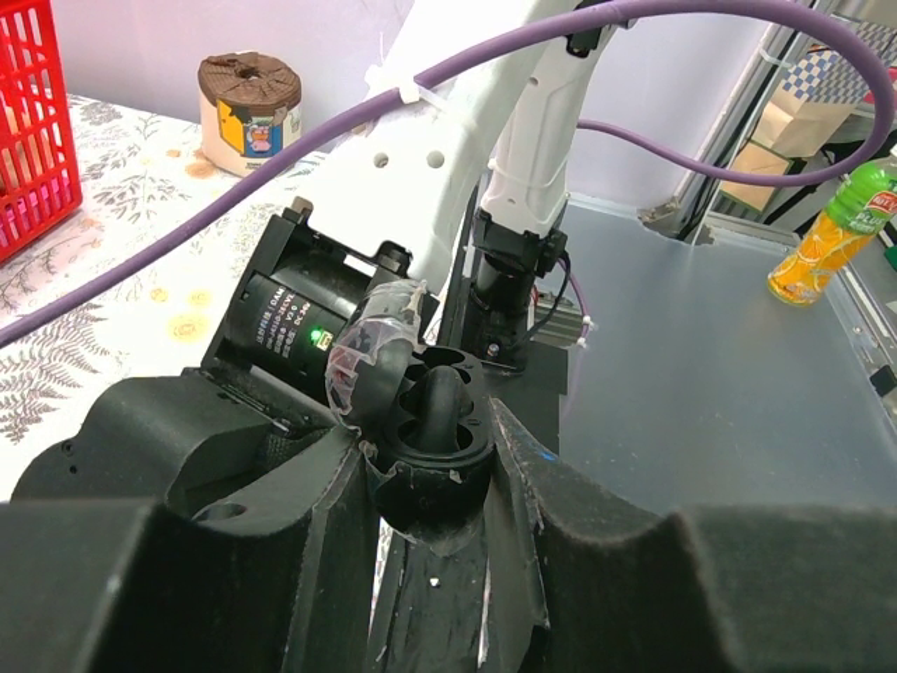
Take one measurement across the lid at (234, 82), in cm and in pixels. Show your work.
Real size ≈ 11.4 cm
Endpoints: (199, 82), (300, 82)
Size in the image = 300 - 199 = 101 px
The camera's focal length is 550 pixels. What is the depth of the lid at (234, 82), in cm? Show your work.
Depth = focal length * real size / size in the image = 550 * 11.4 / 101 = 62.1 cm
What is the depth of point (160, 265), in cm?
57.3
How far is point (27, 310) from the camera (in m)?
0.504
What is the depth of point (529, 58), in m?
0.238
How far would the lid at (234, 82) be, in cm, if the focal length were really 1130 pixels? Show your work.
Depth = focal length * real size / size in the image = 1130 * 11.4 / 101 = 127.5 cm
